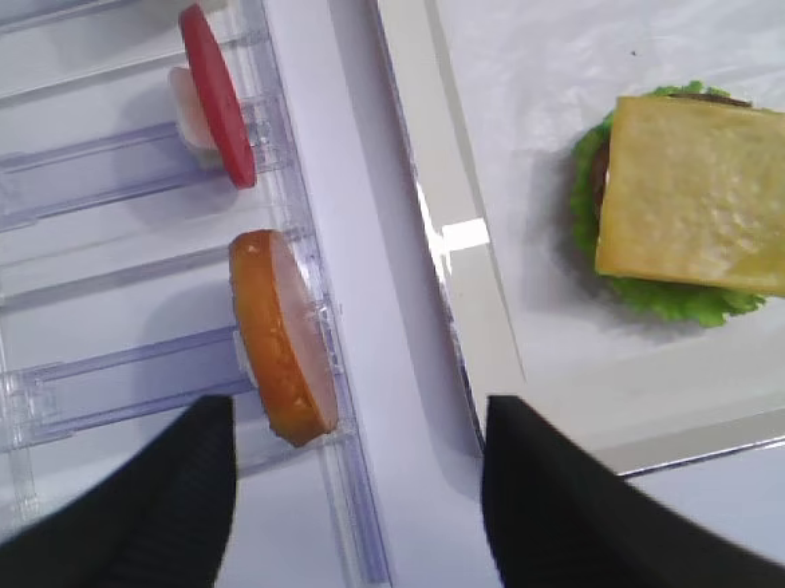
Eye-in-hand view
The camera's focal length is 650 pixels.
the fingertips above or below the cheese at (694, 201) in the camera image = below
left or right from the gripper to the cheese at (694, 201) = right
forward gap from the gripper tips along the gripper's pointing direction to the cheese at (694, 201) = 180mm
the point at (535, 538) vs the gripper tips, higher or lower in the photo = lower
